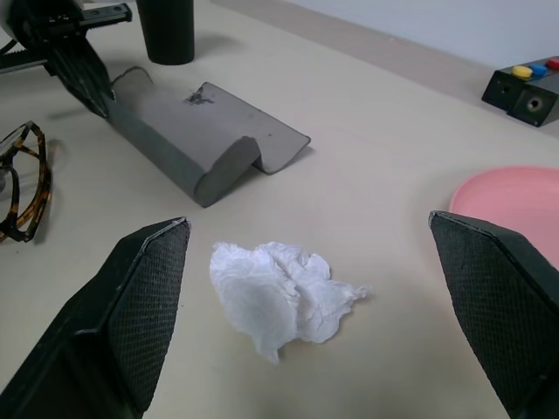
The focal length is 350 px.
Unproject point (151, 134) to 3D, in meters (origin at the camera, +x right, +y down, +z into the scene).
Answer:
(-0.096, -0.055, 0.264)

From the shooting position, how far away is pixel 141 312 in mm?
67

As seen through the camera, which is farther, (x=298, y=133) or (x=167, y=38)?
(x=167, y=38)

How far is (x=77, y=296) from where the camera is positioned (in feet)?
0.199

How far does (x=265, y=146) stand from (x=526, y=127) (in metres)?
0.310

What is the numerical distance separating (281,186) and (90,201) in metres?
0.137

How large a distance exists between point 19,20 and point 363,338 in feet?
1.114

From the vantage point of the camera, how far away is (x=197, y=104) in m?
0.349

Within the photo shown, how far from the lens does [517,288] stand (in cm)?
6.5

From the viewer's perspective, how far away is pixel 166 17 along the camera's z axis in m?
0.411

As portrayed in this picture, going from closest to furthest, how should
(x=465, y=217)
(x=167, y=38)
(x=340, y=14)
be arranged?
1. (x=465, y=217)
2. (x=167, y=38)
3. (x=340, y=14)

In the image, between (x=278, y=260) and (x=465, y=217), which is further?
(x=278, y=260)

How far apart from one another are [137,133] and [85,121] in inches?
3.21

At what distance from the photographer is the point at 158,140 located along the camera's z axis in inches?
10.19

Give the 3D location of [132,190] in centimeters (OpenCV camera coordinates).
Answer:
(-10.5, -1.2, 24.9)

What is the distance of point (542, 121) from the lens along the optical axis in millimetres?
394

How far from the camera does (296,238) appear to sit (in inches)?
8.88

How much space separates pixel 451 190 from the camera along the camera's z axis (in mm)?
281

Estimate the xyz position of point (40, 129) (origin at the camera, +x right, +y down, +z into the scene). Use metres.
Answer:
(-0.195, -0.064, 0.283)

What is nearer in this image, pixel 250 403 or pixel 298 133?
pixel 250 403

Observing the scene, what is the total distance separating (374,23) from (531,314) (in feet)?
2.444

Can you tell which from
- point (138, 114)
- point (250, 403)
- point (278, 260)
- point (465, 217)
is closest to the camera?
point (465, 217)
